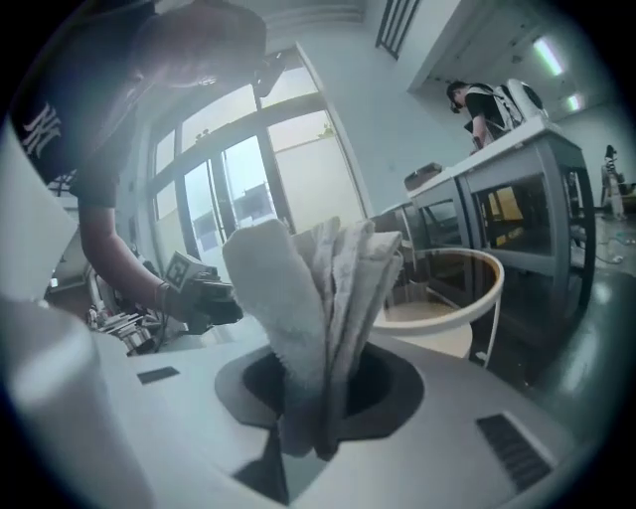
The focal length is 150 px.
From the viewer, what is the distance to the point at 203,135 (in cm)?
169.1

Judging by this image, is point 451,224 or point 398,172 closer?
point 451,224

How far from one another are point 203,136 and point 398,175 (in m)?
3.006

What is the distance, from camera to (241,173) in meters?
1.844

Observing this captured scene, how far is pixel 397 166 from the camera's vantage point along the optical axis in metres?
1.471

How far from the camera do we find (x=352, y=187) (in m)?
1.820

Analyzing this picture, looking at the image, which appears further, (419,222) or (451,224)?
(419,222)

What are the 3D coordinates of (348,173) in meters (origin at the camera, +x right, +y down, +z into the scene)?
(0.353, -1.071, 1.811)

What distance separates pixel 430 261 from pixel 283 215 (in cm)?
166.2

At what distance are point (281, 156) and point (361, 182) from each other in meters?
1.155

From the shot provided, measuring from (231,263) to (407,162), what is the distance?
81.18 inches

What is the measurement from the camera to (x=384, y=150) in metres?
1.455

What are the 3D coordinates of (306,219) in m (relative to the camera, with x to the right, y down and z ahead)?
(-0.187, -0.459, 1.874)

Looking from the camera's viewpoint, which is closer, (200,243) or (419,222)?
(419,222)

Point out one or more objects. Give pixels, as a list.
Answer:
- table (447, 289)
- thin white leg (494, 329)
- cloth (313, 319)

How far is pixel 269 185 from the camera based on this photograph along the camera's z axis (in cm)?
184.1

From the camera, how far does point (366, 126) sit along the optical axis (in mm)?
1423

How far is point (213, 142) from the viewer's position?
5.707 feet
